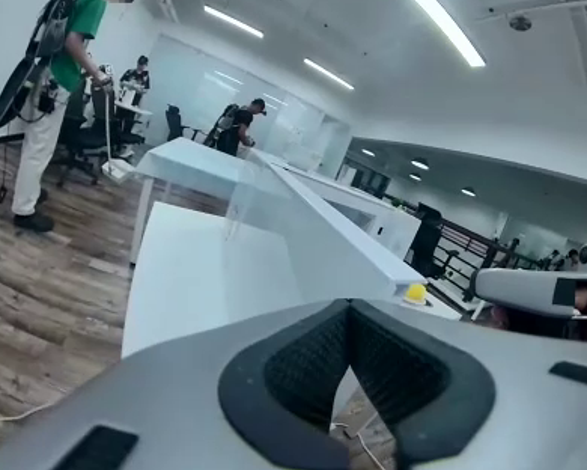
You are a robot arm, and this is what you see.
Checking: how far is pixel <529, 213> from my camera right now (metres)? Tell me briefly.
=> Somewhere near 2.82 m.
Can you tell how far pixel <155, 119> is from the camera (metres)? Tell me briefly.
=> I'd estimate 4.22 m.
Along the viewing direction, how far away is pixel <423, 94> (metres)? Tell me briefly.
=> It's roughly 3.36 m from the lens.
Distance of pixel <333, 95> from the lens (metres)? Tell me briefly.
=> Approximately 5.06 m.
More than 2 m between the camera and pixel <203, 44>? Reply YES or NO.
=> YES.
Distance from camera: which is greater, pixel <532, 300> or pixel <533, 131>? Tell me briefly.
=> Pixel <533, 131> lies farther out.
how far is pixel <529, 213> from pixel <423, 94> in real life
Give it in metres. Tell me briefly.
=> Straight line: 3.18 m.
